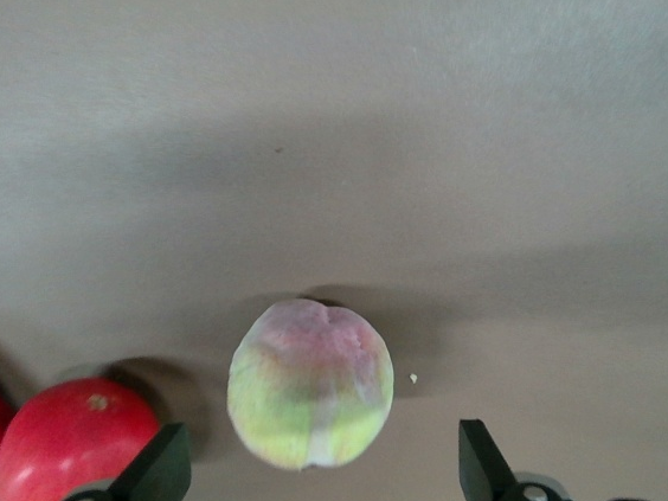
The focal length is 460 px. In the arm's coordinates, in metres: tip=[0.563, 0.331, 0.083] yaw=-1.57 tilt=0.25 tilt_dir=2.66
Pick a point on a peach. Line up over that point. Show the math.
Peach: at (310, 379)
Where the gripper would land: (334, 388)
Offset right in the picture ≈ -0.010 m
Offset up in the picture ≈ 0.004 m
Picture right, in the arm's axes = (cos(yaw), sin(yaw)) = (cos(-1.57), sin(-1.57)) = (0.001, -1.000)
Picture up, in the arm's axes = (-sin(yaw), cos(yaw)) = (1.000, 0.001)
Move = offset right * picture right + offset up * picture up = -0.010 * (0.001, -1.000) + 0.004 * (1.000, 0.001) = (0.004, 0.010) m
Goal = tip + move = (0.563, 0.331) + (0.004, 0.010) = (0.567, 0.341) m
Length of the move = sqrt(0.004^2 + 0.010^2) = 0.011 m
Lined up before moving (within 0.02 m)? 0.011 < 0.02, so yes
